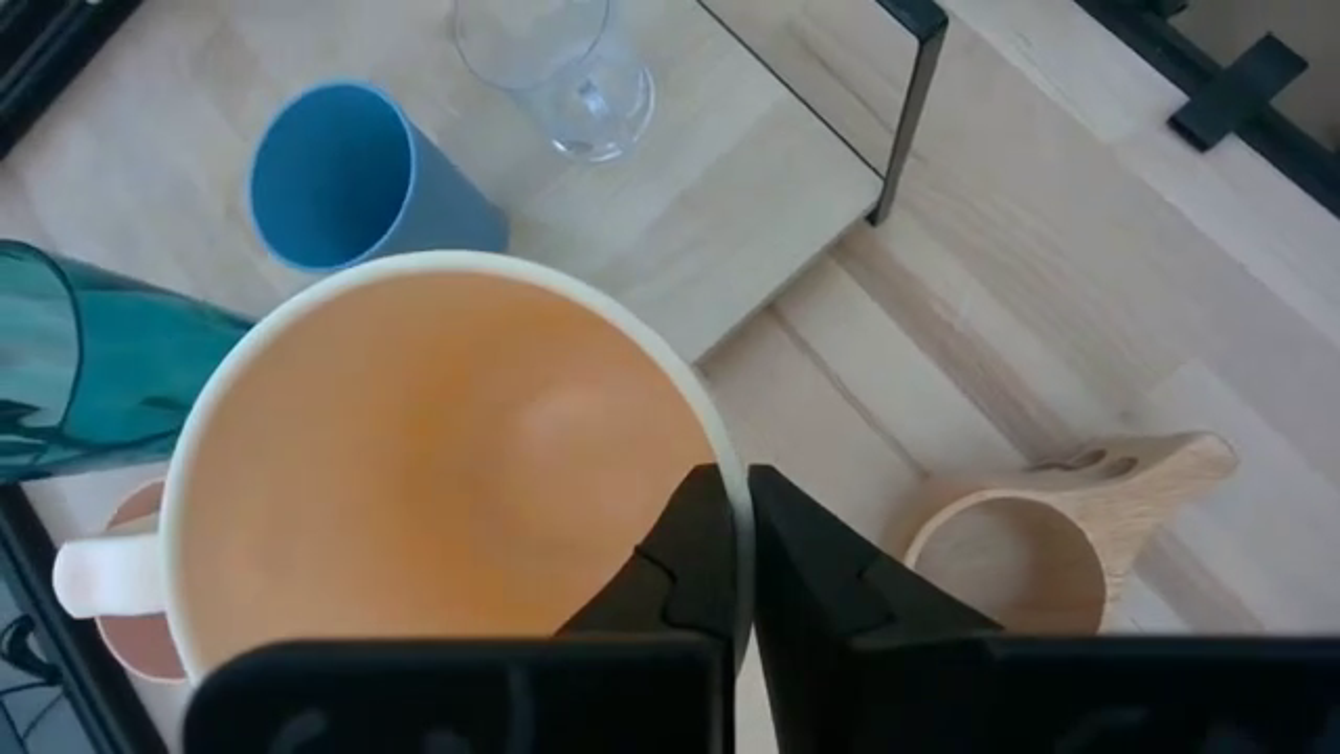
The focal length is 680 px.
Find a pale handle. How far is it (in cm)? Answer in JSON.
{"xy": [95, 577], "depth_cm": 11.1}
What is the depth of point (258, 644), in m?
0.11
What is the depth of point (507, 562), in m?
0.15
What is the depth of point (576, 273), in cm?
36.3
